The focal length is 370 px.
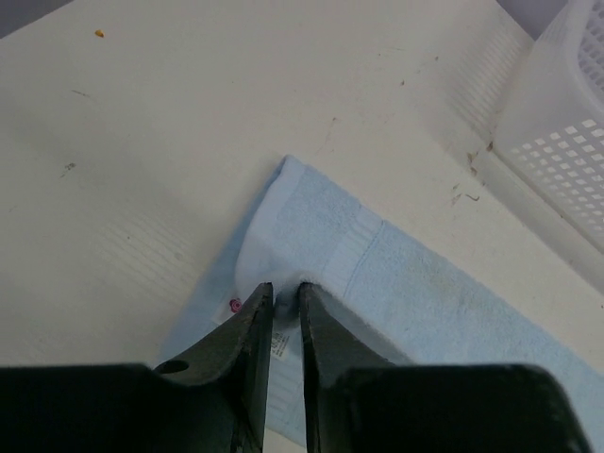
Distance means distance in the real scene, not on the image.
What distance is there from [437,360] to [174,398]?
0.840 ft

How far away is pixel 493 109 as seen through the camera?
1.215ft

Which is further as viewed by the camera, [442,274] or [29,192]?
[442,274]

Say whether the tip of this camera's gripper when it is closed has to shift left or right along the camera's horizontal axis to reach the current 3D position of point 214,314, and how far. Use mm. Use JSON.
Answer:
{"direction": "left", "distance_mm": 46}

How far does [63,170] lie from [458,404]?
23.4 cm

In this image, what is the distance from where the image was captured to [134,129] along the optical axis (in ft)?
0.741

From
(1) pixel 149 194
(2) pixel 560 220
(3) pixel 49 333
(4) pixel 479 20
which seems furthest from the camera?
(4) pixel 479 20

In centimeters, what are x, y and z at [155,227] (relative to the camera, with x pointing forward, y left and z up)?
(21.4, 8.9, 0.1)

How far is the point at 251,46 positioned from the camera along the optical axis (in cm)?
27.8

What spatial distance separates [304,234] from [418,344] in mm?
113

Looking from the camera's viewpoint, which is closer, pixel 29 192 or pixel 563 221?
pixel 29 192

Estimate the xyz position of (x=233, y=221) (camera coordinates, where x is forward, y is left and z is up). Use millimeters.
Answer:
(234, 47, 5)

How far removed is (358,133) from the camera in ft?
0.964

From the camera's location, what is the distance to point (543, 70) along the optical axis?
0.958 ft

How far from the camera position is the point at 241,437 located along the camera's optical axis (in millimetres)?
68

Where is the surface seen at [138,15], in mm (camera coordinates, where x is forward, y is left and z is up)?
(249, 116, 147)

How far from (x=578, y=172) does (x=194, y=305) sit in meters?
0.318

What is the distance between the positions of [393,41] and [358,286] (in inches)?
9.34

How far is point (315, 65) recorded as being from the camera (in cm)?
29.7

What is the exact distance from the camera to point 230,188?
23.9 cm

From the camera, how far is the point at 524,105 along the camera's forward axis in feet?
1.002

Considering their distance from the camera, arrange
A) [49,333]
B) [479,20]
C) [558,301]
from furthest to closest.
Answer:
1. [479,20]
2. [558,301]
3. [49,333]

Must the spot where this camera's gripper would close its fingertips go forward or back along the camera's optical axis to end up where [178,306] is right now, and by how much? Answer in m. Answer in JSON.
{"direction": "forward", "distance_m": 0.059}

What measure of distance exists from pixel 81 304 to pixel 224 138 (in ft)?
0.431

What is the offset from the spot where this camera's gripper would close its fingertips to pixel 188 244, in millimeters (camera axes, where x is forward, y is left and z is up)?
(71, 63, 15)

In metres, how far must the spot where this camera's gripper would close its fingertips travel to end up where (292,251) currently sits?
0.095

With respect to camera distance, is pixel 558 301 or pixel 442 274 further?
pixel 558 301
